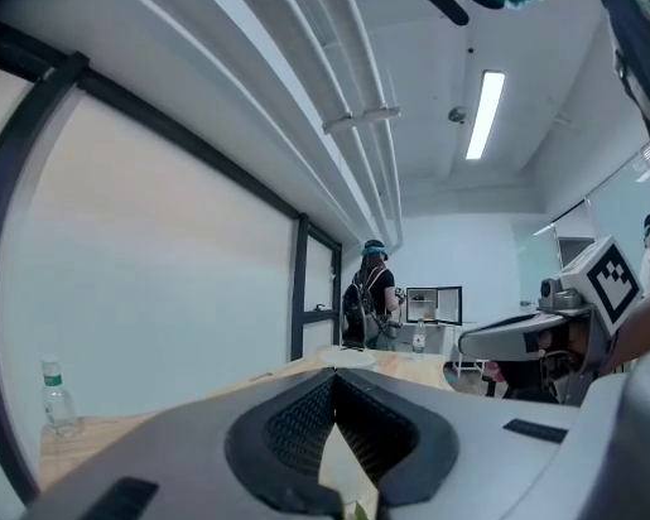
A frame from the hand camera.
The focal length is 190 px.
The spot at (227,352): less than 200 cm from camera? Yes.
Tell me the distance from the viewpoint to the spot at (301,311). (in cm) About 154.4 cm.
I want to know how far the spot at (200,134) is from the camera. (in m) 0.772 m.
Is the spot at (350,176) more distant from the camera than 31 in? Yes.
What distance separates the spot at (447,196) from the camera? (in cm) About 310.3 cm.
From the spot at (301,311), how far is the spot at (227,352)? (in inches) It comes to 27.6 in.
